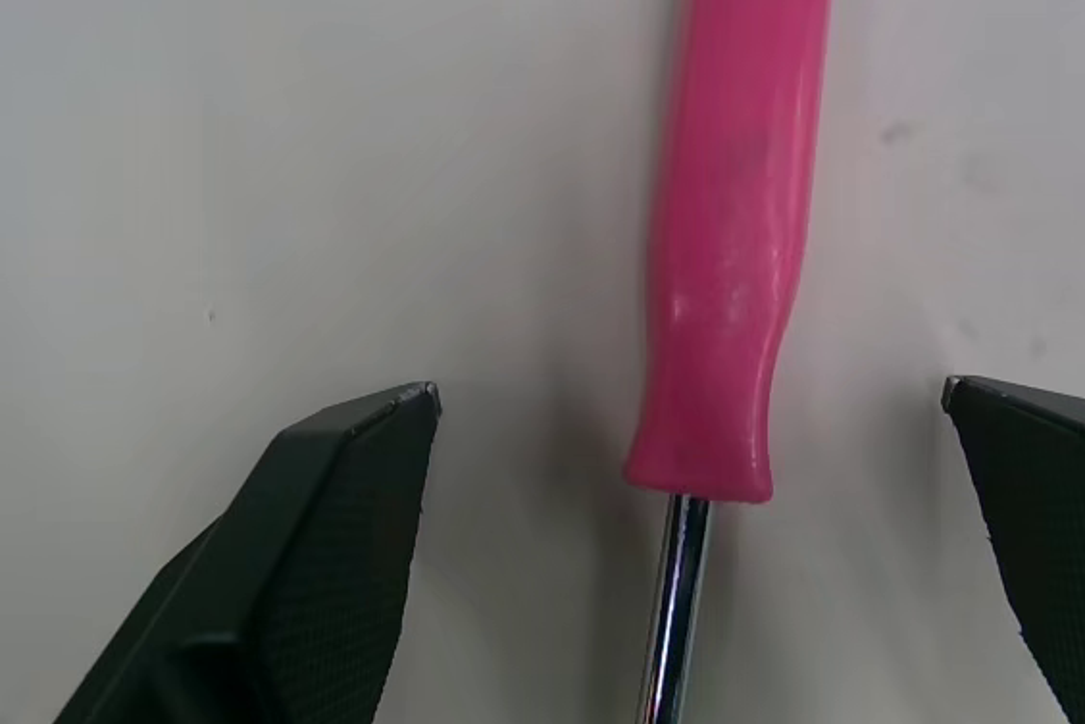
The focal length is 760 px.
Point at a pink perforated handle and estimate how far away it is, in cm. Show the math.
Pixel: (728, 230)
Edges: (662, 172), (809, 191)
Size in pixels = √((809 - 662)² + (191 - 172)²) = 148 px
Physical size ≈ 1.9 cm
Distance from the camera = focal length · physical size / size in pixels = 760 · 1.9 / 148 = 9.8 cm
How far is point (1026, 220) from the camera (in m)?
0.112
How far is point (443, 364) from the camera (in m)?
0.105
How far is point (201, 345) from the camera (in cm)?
10.6
